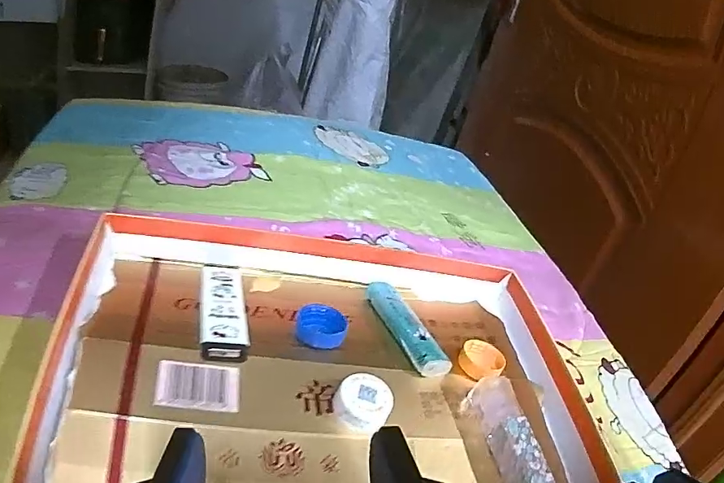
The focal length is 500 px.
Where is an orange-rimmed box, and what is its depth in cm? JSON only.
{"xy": [91, 434], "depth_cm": 21.8}
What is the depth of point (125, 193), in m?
0.39
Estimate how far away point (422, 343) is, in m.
0.30
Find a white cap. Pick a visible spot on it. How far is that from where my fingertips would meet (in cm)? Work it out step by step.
Where the fingertips would meet: pixel (290, 441), depth: about 13.1 cm
White cap: pixel (362, 402), depth: about 25.1 cm
Ahead = object depth - fingertip depth = 25.1 - 13.1 = 12.0 cm
Right of the fingertips: about 3.6 cm
Down from the fingertips: about 1.1 cm
Distance = sqrt(ahead^2 + right^2 + down^2) = sqrt(12.0^2 + 3.6^2 + 1.1^2) = 12.6 cm
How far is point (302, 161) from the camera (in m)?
0.50
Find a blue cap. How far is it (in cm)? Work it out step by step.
Location: (321, 328)
Edge pixels: (295, 322), (347, 331)
Size in the image = sqrt((347 - 295)^2 + (331 - 322)^2) = 53 px
Real size: about 3.2 cm
Depth = focal length * real size / size in the image = 500 * 3.2 / 53 = 30.2 cm
